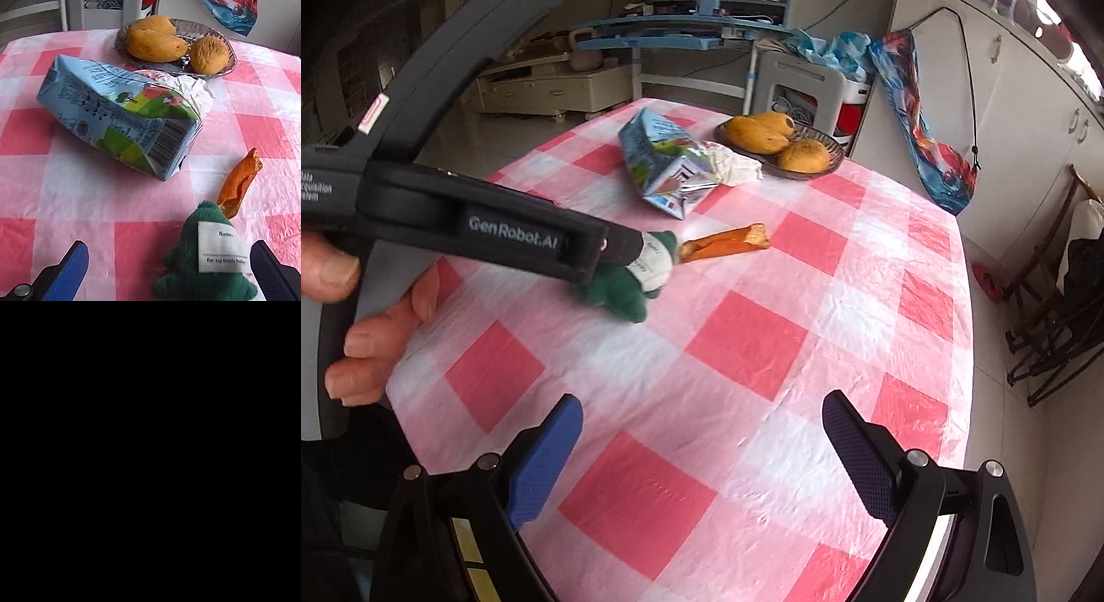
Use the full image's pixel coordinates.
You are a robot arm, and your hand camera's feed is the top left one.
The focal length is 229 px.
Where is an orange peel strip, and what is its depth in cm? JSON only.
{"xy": [240, 182], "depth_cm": 16.2}
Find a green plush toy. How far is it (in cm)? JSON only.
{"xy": [206, 275], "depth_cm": 11.4}
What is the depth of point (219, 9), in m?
0.808
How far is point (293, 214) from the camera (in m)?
0.171
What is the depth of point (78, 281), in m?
0.098
